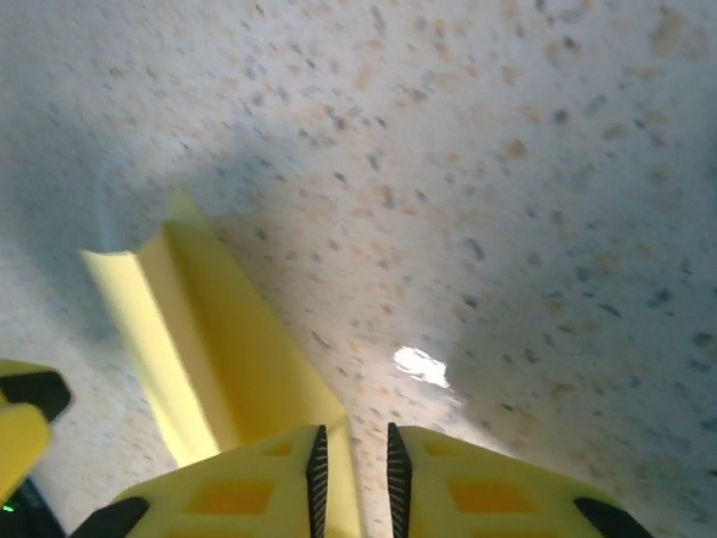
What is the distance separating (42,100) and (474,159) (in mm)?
218

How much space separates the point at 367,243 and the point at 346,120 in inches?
1.09

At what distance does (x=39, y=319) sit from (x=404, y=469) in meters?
0.293

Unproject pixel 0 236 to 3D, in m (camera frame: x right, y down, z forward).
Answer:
(-0.234, -0.021, 0.304)

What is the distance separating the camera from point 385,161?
10.1cm

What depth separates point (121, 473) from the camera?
0.797ft

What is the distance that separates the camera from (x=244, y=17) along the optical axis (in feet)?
0.393

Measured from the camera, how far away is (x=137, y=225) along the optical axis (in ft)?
0.585

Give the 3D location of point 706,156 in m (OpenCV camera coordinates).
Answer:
(0.049, -0.016, 0.067)

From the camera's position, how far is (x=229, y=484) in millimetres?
68

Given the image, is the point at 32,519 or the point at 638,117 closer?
the point at 638,117

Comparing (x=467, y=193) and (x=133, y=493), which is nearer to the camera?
(x=133, y=493)

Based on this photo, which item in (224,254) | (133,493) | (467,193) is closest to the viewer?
(133,493)

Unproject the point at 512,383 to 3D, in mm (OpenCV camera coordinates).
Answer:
(30, 22, 92)

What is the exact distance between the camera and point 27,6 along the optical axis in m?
0.205

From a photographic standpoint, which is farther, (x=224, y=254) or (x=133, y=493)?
(x=224, y=254)

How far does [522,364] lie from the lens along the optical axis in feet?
0.296

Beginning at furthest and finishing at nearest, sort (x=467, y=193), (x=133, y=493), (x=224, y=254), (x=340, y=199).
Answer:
(x=224, y=254), (x=340, y=199), (x=467, y=193), (x=133, y=493)

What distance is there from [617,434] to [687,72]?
0.189ft

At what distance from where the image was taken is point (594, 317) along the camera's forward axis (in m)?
0.080

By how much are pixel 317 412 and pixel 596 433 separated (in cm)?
7.2

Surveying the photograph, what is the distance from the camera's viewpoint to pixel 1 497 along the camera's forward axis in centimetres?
13.3
